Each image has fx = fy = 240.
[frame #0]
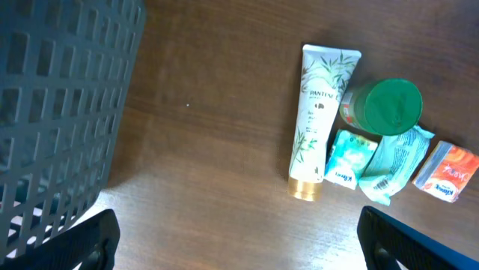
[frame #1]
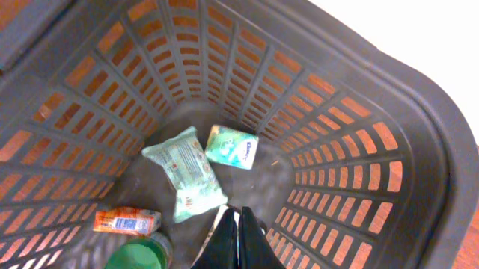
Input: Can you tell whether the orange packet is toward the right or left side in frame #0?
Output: right
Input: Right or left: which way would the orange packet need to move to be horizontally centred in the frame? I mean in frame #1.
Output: right
